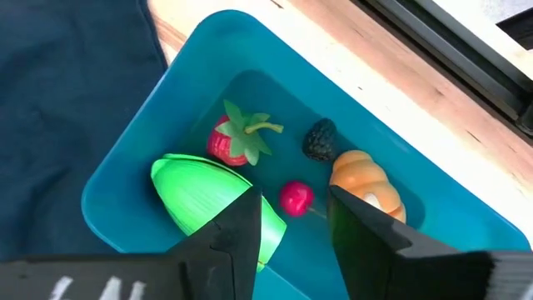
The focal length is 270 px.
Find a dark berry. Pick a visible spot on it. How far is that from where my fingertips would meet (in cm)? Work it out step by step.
Where the fingertips would meet: pixel (296, 197), depth: about 10.9 cm
Dark berry: pixel (319, 139), depth: about 16.7 cm
Forward = object depth - fingertip depth = 16.7 - 10.9 = 5.8 cm
Right of the fingertips: about 1.9 cm
Down from the fingertips: about -2.6 cm
Distance = sqrt(forward^2 + right^2 + down^2) = sqrt(5.8^2 + 1.9^2 + (-2.6)^2) = 6.6 cm
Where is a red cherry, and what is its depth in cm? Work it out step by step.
Position in the image: (293, 198)
Edge pixels: (296, 181), (296, 216)
Apparent size = 216 - 181 = 35 px
True size: about 2.4 cm
Distance = focal length * true size / apparent size = 270 * 2.4 / 35 = 18.5 cm
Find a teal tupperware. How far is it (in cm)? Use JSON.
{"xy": [125, 196], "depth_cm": 15.4}
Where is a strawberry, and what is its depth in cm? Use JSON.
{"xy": [229, 142], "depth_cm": 15.7}
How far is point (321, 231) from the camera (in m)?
0.192
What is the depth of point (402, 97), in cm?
18.1
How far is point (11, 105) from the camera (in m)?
0.174
